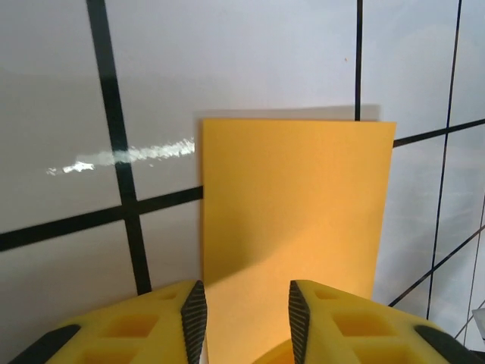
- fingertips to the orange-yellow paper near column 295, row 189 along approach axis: 0.031 metres
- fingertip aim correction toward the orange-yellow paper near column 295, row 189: 0.019 metres right, then 0.020 metres up
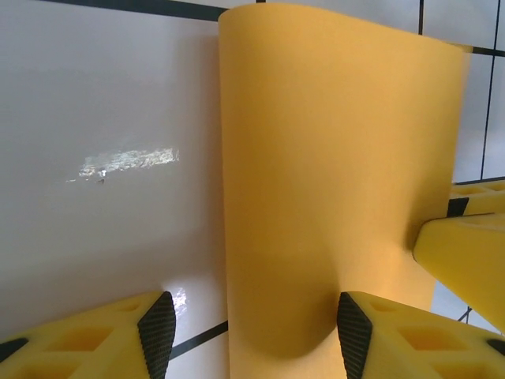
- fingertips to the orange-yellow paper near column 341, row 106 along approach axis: 0.015 metres
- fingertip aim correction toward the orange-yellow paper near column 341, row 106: 0.022 metres right, then 0.056 metres up
